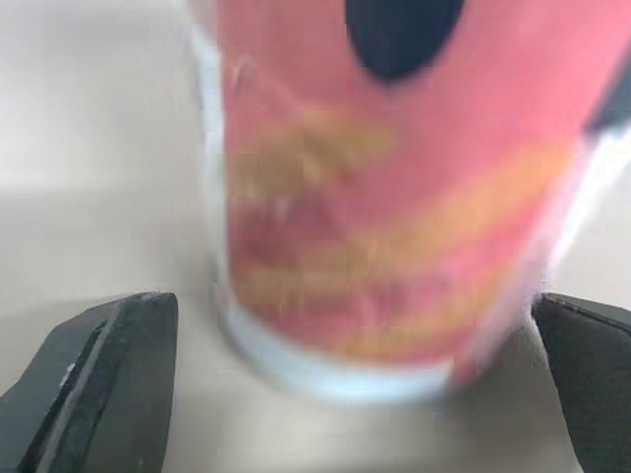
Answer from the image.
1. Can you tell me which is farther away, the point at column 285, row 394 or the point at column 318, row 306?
The point at column 285, row 394.
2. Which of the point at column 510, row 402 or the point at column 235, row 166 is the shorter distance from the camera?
The point at column 235, row 166.
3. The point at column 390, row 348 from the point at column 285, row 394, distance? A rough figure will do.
Approx. 2 centimetres.
